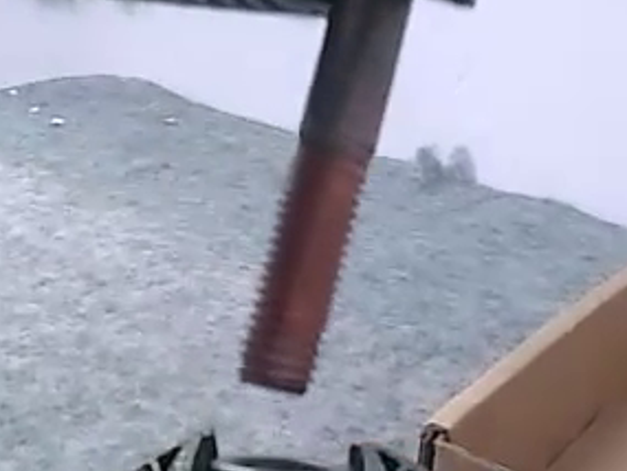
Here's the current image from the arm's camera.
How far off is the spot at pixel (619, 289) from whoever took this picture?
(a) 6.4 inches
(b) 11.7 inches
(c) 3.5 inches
(b) 11.7 inches
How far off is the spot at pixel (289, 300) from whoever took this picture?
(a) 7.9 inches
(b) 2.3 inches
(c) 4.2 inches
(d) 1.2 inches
(c) 4.2 inches
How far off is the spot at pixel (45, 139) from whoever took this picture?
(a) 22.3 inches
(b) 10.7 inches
(a) 22.3 inches
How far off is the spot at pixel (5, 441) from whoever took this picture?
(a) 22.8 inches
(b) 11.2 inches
(b) 11.2 inches
